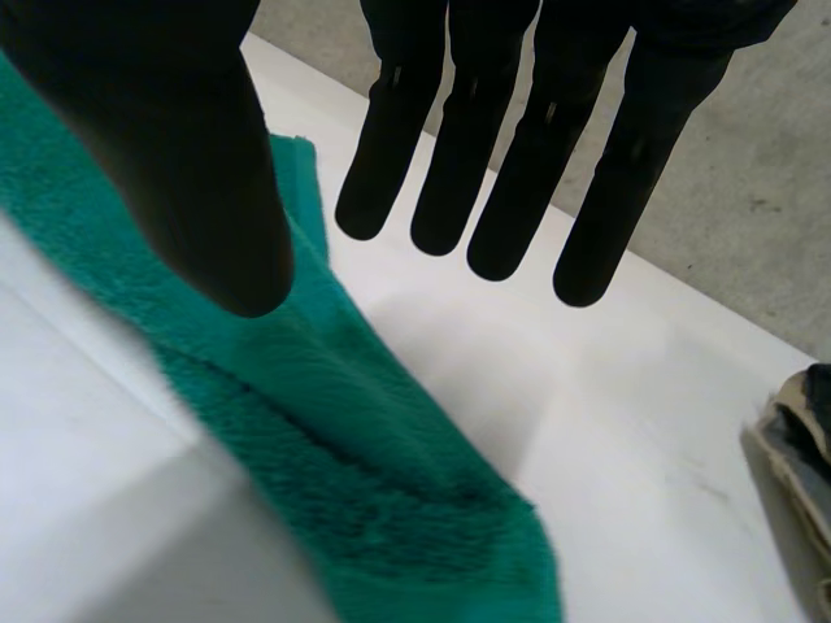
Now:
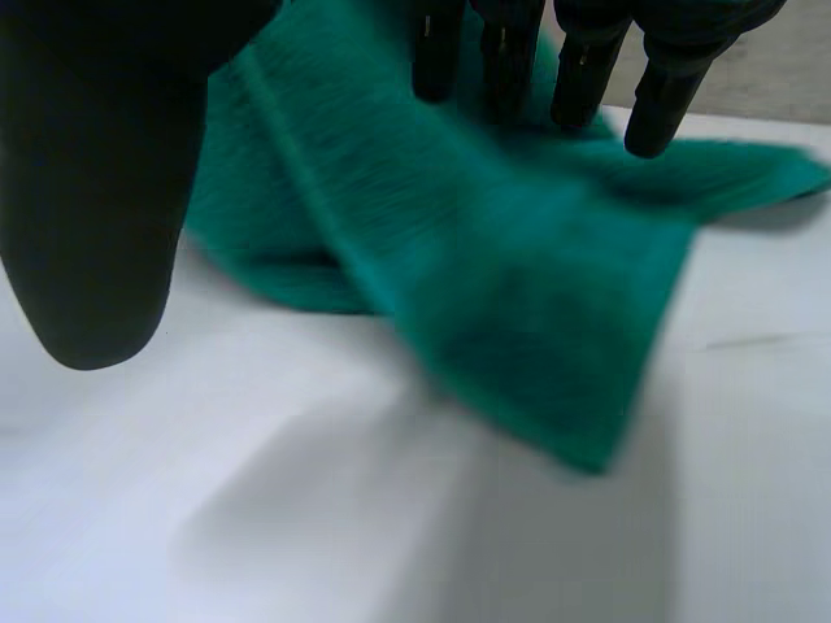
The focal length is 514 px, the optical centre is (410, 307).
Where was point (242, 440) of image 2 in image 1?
out of view
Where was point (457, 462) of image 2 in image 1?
out of view
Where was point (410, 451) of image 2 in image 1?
out of view
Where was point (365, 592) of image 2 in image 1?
out of view
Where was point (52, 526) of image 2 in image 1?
out of view
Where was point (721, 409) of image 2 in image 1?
[138, 443]
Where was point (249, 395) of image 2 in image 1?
out of view
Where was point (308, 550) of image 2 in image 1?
out of view
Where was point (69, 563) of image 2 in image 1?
out of view
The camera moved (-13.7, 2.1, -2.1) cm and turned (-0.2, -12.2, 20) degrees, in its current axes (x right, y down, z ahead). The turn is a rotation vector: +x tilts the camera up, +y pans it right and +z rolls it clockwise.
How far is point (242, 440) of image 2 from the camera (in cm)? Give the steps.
In image 1: out of view, so can't triangulate
Depth by eye ≈ 17.5 cm
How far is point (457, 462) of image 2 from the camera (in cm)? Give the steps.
In image 1: out of view, so can't triangulate
Depth by eye ≈ 16.7 cm
